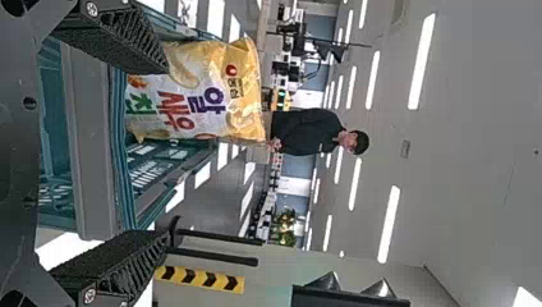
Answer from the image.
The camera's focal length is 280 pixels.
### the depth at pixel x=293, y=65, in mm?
9315 millimeters or so.

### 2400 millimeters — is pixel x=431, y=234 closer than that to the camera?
no

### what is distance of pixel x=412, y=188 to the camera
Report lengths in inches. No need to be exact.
The camera is 142 inches from pixel x=412, y=188.

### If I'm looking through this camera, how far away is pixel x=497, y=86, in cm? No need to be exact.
I'd say 230 centimeters.

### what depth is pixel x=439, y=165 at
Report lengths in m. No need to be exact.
Somewhere near 3.05 meters.

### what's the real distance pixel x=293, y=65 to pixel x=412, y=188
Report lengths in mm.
Around 6727 millimeters, point to point.

